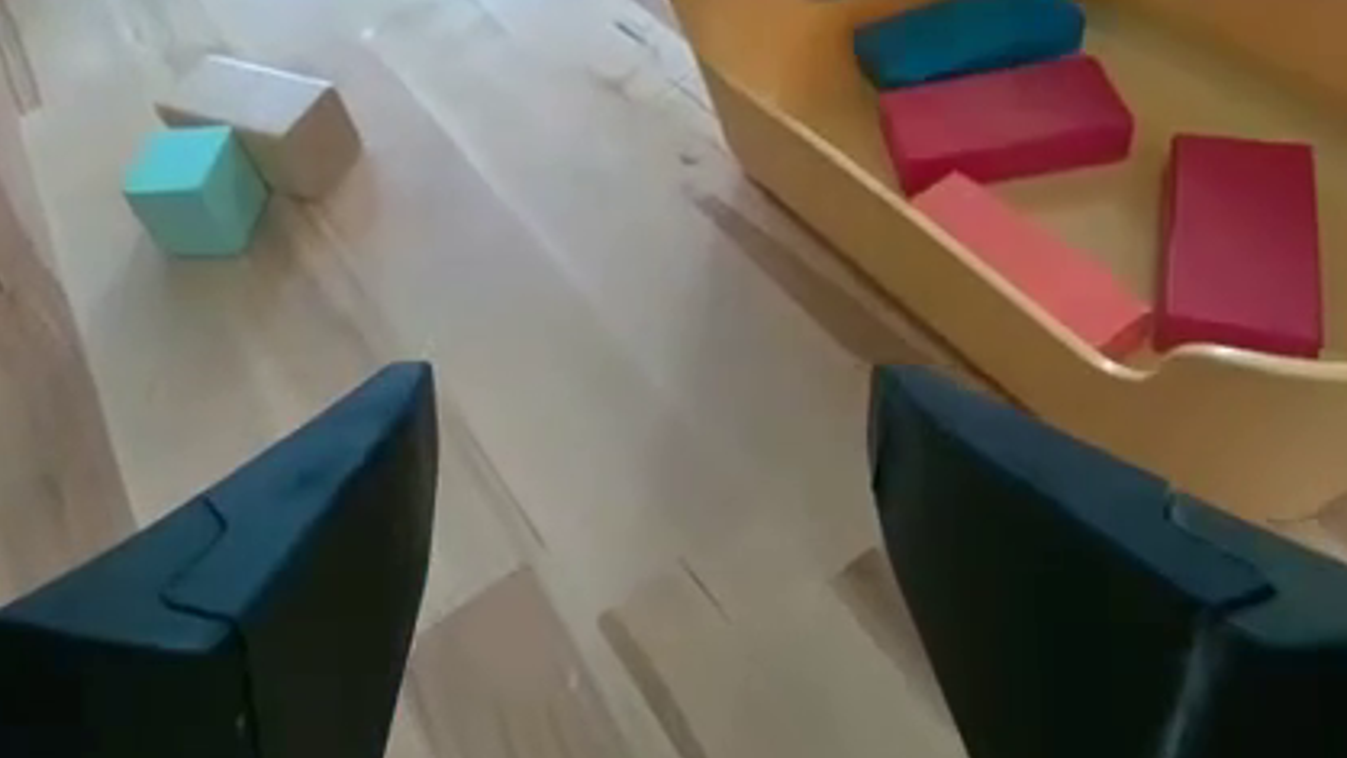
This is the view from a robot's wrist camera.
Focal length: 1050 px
Query: Is the teal cube at pixel <191, 188> narrow enough for fingers limited to a 28 mm opening? Return JSON.
Result: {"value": false}
Query: quick one: does the pale block at pixel <281, 111> move right or left to get to the red block at pixel <1242, 282>? Return JSON.
Result: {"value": "right"}
Query: If the teal cube at pixel <191, 188> were picked up and set down at the blue block at pixel <1007, 24>, which way would it have moved across the image: left or right? Return JSON.
Result: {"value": "right"}
Query: Which direction in the image, down or up, should the teal cube at pixel <191, 188> be moved toward the blue block at pixel <1007, 24>? Return JSON.
Result: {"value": "up"}
